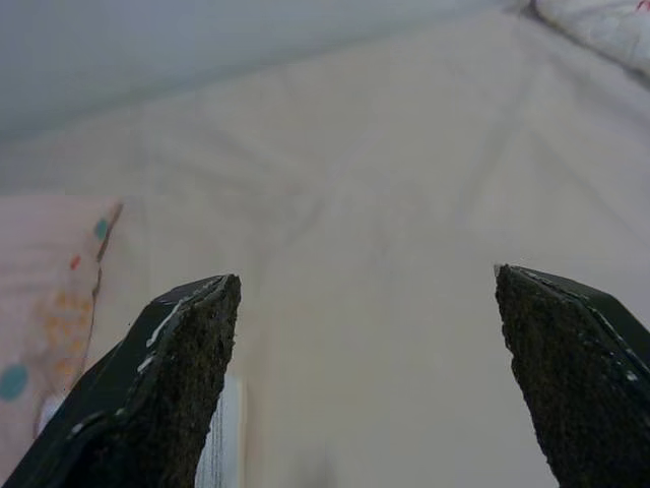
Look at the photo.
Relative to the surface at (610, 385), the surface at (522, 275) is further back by 3.3 centimetres.
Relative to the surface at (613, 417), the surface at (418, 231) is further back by 40.9 centimetres.
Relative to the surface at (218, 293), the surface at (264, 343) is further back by 32.4 centimetres.
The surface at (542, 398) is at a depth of 8.3 centimetres.
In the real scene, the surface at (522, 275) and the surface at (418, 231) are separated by 38.1 centimetres, point to point.
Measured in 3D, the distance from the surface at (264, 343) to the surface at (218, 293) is 33.8 centimetres.
